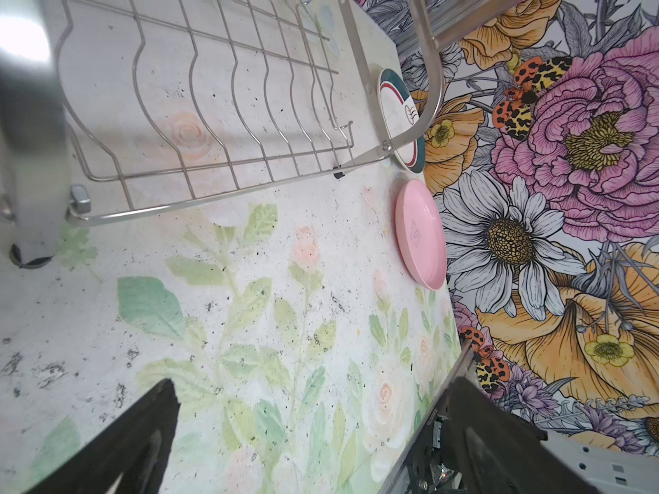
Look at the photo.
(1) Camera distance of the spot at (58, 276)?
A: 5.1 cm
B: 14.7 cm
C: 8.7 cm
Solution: B
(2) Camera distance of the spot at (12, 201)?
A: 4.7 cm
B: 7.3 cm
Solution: B
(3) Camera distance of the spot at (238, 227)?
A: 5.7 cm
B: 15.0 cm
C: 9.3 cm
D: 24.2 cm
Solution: D
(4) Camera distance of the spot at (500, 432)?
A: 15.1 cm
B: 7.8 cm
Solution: B
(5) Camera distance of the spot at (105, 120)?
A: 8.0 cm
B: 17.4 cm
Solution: B
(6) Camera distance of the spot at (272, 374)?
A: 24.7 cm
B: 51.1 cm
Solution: A
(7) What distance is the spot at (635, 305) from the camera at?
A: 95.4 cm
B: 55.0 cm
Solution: B
